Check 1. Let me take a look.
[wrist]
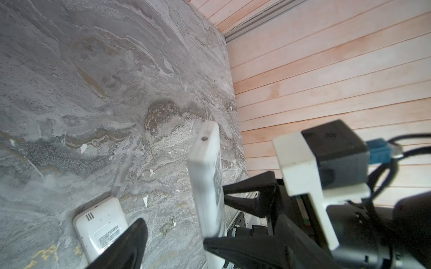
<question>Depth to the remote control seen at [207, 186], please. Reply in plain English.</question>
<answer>Roughly 110 mm.</answer>
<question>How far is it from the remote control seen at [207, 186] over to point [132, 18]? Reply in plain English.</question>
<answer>Looks like 364 mm.</answer>
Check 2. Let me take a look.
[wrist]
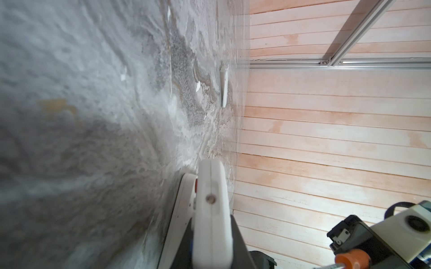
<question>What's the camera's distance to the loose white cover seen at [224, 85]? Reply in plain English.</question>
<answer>I'd estimate 227 mm.</answer>
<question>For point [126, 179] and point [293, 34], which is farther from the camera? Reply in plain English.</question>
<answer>Point [293, 34] is farther.</answer>
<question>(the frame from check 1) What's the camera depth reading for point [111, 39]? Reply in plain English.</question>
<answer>Its depth is about 266 mm.</answer>
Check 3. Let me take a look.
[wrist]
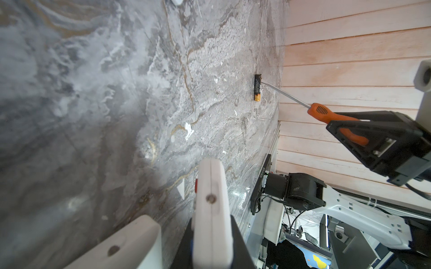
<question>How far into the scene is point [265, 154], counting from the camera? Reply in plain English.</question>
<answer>I'd estimate 483 mm.</answer>
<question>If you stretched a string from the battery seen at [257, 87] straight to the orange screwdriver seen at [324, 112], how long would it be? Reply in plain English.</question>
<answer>That's roughly 112 mm.</answer>
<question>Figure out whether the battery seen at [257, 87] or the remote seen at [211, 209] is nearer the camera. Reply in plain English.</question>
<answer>The remote is closer.</answer>
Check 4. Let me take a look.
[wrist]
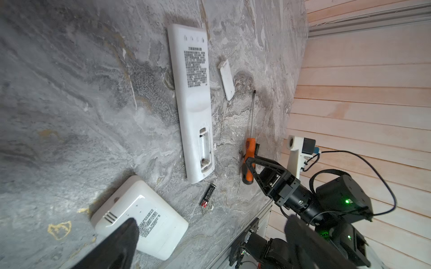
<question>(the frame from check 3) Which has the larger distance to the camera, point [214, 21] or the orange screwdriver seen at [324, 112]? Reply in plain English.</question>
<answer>The orange screwdriver seen at [324, 112] is deeper.</answer>
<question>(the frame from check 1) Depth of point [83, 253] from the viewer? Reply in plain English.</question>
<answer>About 201 mm.</answer>
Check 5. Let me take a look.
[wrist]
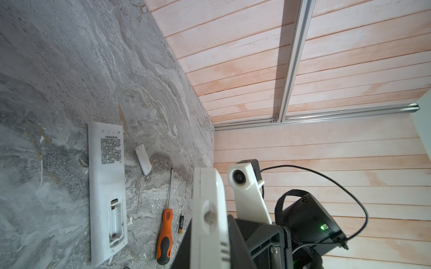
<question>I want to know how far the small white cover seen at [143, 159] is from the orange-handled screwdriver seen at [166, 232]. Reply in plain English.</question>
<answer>Looks like 167 mm.</answer>
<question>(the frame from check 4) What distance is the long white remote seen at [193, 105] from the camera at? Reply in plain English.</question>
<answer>Looks like 180 mm.</answer>
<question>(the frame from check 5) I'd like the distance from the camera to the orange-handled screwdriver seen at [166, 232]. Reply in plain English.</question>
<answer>Looks like 340 mm.</answer>
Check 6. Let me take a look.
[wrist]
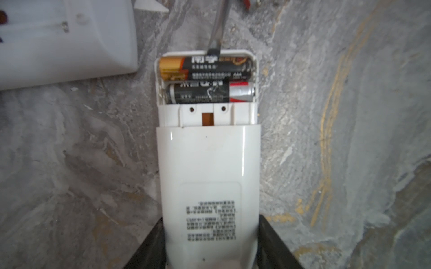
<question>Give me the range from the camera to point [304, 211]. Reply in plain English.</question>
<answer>Maybe 96 mm.</answer>
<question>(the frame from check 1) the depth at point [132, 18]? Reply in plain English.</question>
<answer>About 307 mm.</answer>
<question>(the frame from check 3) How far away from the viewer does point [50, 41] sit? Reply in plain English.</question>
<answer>About 54 mm.</answer>
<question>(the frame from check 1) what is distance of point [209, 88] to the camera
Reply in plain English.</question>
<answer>Close to 533 mm.</answer>
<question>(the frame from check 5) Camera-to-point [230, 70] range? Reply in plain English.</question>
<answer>Depth: 580 mm.</answer>
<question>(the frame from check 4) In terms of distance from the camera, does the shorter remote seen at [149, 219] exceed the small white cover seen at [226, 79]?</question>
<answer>No</answer>
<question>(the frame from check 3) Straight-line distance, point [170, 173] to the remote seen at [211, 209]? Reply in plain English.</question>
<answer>Straight line: 60 mm.</answer>
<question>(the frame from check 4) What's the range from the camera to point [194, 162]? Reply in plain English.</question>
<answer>About 205 mm.</answer>
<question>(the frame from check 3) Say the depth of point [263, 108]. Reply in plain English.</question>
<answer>Approximately 357 mm.</answer>
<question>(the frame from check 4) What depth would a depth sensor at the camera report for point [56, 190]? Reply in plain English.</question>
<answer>Point [56, 190] sits about 115 mm away.</answer>
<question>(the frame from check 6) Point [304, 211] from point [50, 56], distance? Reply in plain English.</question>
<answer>They're about 155 mm apart.</answer>
